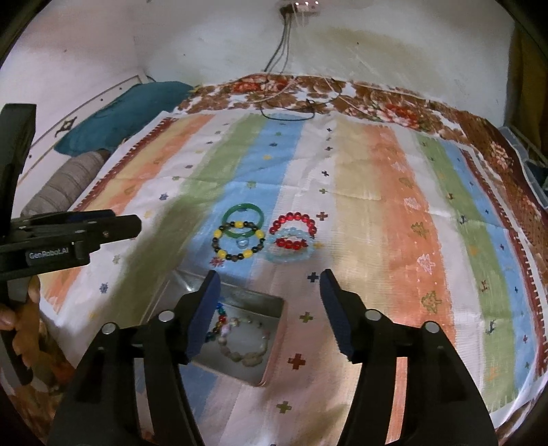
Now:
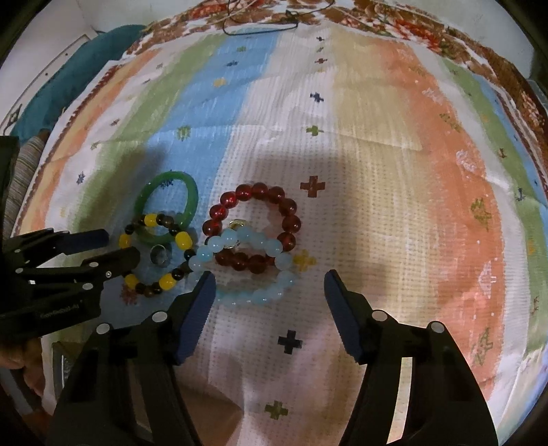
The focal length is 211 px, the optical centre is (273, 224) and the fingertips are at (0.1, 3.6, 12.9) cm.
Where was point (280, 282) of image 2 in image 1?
[307, 253]
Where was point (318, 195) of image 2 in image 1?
[324, 220]
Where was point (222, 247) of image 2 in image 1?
[281, 236]
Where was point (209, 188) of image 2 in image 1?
[270, 213]
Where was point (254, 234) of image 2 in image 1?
[297, 230]
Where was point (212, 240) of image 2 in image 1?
[275, 234]
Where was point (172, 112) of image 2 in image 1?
[238, 170]
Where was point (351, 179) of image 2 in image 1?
[340, 214]
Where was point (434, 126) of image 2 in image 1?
[392, 186]
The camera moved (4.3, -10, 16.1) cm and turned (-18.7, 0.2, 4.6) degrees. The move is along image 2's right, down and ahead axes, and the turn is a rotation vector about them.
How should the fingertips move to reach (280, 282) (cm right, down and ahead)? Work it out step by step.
In image 1: (307, 253)
Lens distortion: small
Without the rotation = (307, 253) rotated by (18.7, -0.2, -4.6) degrees = (306, 181)
Disparity in y = 181 − 282 = -101 px
Pixels from centre = 181 − 224 = -43 px
Depth = (focal length × move down − pixels from centre × move ahead) / disparity = (211 × (-10) − (-43) × 16.1) / (-101) = (-2110 − (-692.3)) / (-101) = -1417.7 / (-101) = 14.0 cm
Right of the camera = (x − centre x) × depth / focal length = (280 − 273) × 14.0 / 211 = 0.5 cm
Down from the camera = (y − centre y) × depth / focal length = (282 − 224) × 14.0 / 211 = 3.8 cm
Offset = (right, down, depth) − fingertips = (0.5, 3.8, 14.0) − (0.1, 3.6, 12.9) = (0.4, 0.2, 1.1) cm
Between the fingers? maybe
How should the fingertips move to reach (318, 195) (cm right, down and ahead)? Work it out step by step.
In image 1: (324, 220)
Lens distortion: small
Without the rotation = (324, 220) rotated by (18.7, -0.2, -4.6) degrees = (323, 144)
Disparity in y = 144 − 195 = -51 px
Pixels from centre = 144 − 224 = -80 px
Depth = (focal length × move down − pixels from centre × move ahead) / disparity = (211 × (-10) − (-80) × 16.1) / (-51) = (-2110 − (-1288)) / (-51) = -822 / (-51) = 16.1 cm
Right of the camera = (x − centre x) × depth / focal length = (318 − 273) × 16.1 / 211 = 3.4 cm
Down from the camera = (y − centre y) × depth / focal length = (195 − 224) × 16.1 / 211 = -2.2 cm
Offset = (right, down, depth) − fingertips = (3.4, -2.2, 16.1) − (0.1, 3.6, 12.9) = (3.3, -5.8, 3.2) cm
Between the fingers? no
